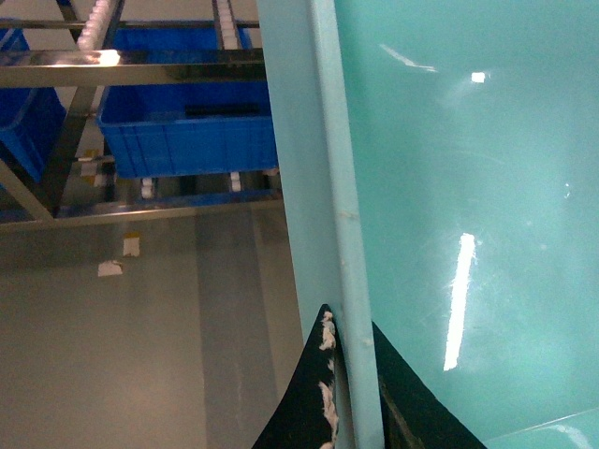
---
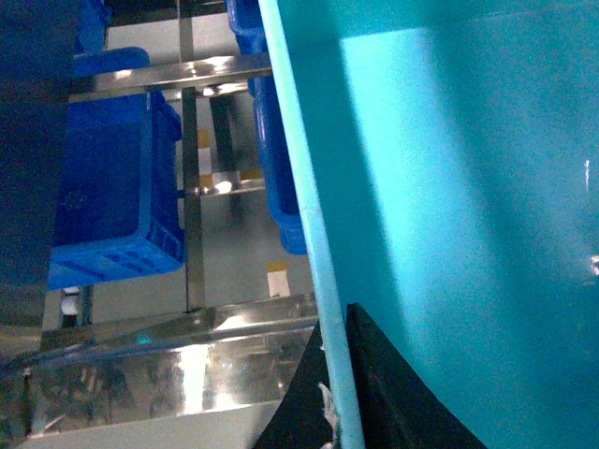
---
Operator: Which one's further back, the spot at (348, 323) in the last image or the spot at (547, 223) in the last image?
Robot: The spot at (547, 223) in the last image
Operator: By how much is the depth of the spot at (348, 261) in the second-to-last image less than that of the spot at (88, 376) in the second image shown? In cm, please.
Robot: 13.4 cm
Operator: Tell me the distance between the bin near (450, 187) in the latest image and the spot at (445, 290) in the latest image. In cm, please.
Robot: 4.8 cm
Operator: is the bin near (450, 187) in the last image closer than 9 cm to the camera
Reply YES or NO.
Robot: NO
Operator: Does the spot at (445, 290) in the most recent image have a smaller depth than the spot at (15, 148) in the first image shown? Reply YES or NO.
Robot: YES
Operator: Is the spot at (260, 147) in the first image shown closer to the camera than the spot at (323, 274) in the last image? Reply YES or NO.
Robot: NO
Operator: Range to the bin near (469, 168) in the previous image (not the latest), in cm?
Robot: 17.7 cm
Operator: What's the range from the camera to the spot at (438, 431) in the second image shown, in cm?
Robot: 6.1 cm
